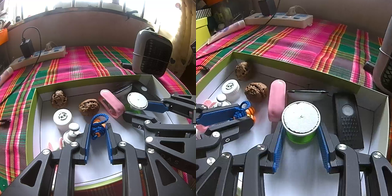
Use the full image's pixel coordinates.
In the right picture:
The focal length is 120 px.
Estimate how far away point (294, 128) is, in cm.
9.6
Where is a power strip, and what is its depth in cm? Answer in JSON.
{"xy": [279, 18], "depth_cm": 30.8}
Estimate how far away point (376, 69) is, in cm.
14.7
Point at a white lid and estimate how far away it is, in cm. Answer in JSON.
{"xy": [300, 117], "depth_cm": 10.2}
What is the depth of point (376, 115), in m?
0.124
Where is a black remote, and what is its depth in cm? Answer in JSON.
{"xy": [348, 119], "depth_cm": 10.9}
